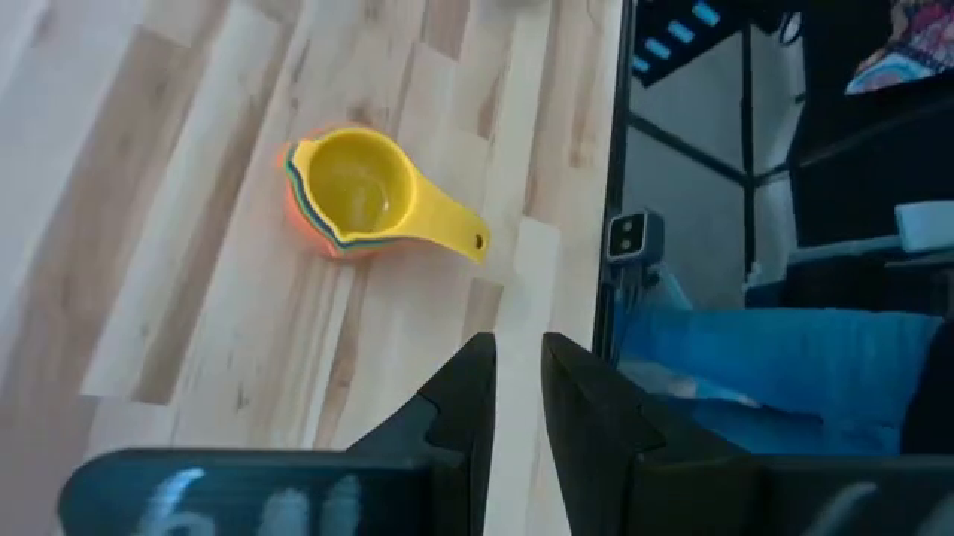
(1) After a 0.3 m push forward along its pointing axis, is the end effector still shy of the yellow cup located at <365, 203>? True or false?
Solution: False.
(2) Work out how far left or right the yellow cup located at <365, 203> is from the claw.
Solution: The lateral offset of the yellow cup located at <365, 203> from the gripper fingertips is 9.4 cm to the left.
